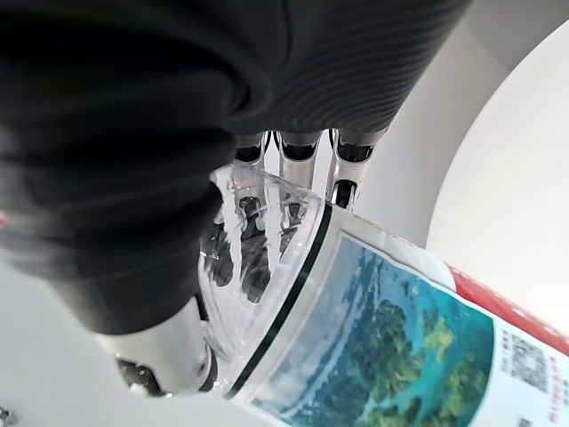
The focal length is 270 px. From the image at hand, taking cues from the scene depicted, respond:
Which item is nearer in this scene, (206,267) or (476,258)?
(206,267)

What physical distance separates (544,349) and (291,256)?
9.8 cm

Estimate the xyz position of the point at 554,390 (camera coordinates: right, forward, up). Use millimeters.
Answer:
(96, 89, -57)

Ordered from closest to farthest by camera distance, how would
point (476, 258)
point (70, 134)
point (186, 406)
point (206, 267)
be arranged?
point (70, 134), point (206, 267), point (476, 258), point (186, 406)

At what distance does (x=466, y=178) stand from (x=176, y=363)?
0.490 m

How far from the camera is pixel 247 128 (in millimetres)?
69

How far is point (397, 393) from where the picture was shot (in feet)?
0.277

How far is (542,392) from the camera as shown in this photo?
0.088 m

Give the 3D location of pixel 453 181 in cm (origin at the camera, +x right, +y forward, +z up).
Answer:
(30.0, 45.7, 7.2)

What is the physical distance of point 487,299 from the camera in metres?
0.099

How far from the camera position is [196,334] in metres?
0.077

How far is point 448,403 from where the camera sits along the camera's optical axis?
8.5 cm

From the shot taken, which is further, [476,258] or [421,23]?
[476,258]

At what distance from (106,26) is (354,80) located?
0.050 metres

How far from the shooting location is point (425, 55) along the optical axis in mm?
61

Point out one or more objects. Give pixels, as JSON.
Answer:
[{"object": "clear bottle", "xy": [382, 303]}]

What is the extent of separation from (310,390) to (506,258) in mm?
348

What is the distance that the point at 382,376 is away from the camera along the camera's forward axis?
0.085m
